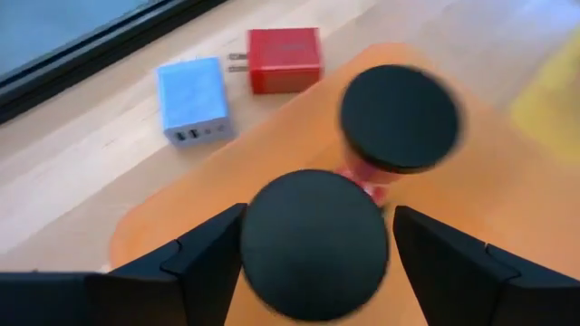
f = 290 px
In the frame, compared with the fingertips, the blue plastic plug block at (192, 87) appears higher.
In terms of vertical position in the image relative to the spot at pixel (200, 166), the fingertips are further down.
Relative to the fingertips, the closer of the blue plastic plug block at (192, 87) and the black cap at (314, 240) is the black cap.
